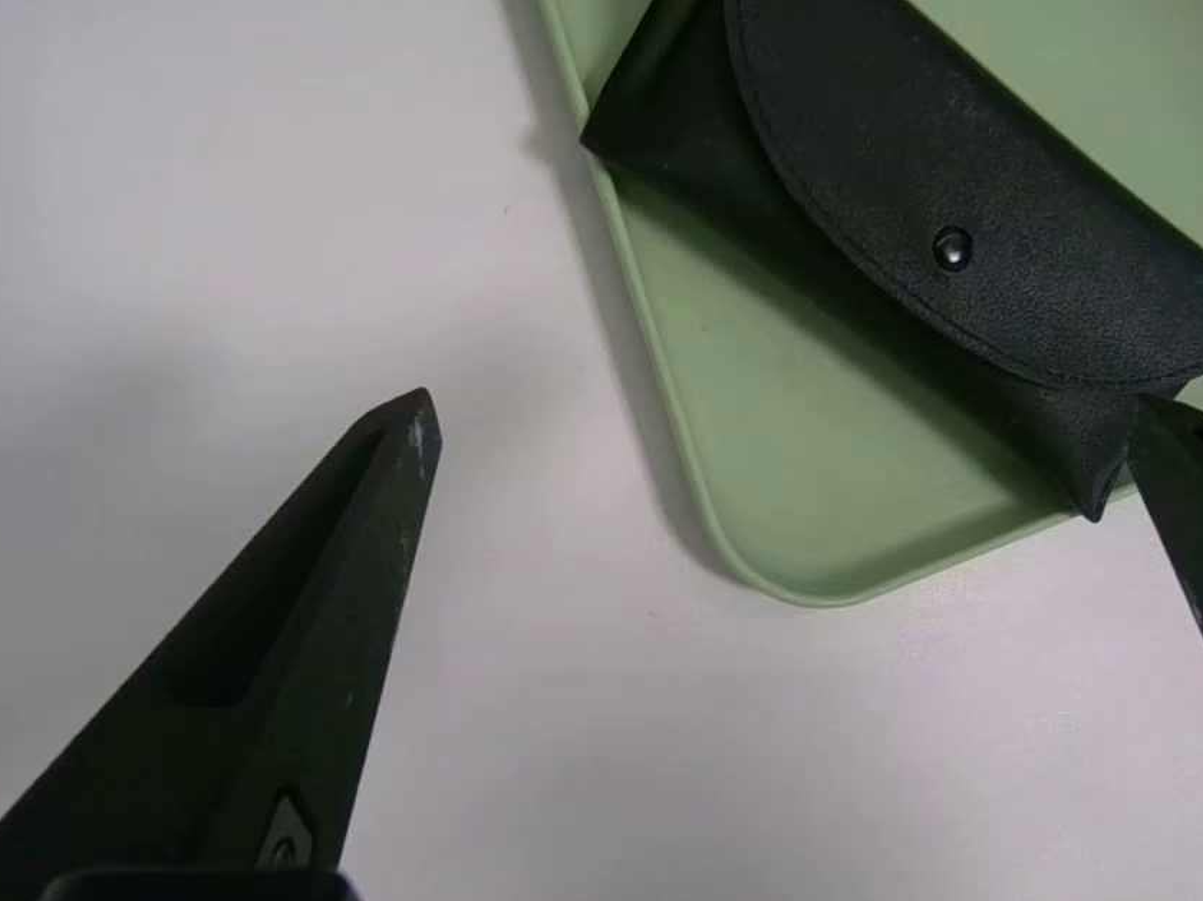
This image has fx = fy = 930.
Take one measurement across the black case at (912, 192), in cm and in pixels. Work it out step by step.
Real size: about 15.7 cm
Edge pixels: (652, 0), (1179, 388)
Size in the image = sqrt((1179 - 652)^2 + (388 - 0)^2) = 654 px
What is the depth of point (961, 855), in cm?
25.5
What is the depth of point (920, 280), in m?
0.208
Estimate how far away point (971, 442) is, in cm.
25.4
